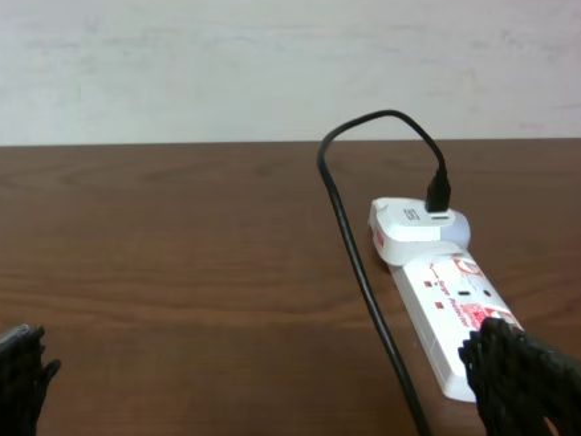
<question>What is the depth gap between the gripper fingertips and the white adapter at x=450, y=296, along the approach direction only?</question>
<answer>7.1 inches</answer>
<question>Horizontally speaking, is the white adapter at x=450, y=296 right of the tool tip?</question>
<answer>yes</answer>
